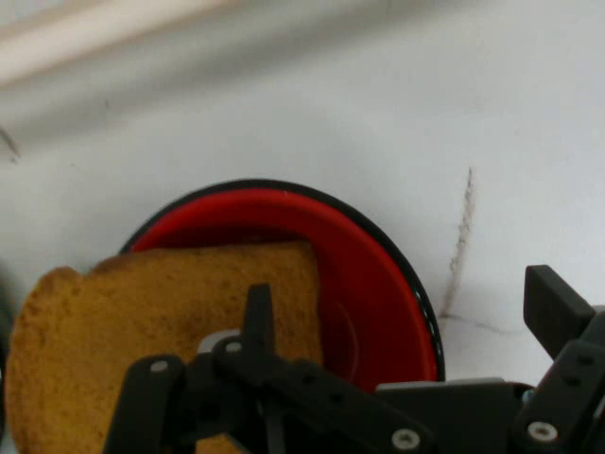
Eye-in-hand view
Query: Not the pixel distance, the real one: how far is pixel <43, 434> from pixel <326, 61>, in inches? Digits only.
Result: 8.8
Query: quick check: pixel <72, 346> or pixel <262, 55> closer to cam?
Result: pixel <72, 346>
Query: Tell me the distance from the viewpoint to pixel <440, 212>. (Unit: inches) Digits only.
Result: 11.7
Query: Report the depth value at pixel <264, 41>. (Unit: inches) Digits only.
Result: 12.5
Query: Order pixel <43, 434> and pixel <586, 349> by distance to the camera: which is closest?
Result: pixel <586, 349>
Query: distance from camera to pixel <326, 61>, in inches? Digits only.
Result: 12.2
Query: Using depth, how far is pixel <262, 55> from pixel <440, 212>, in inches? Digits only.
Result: 5.1
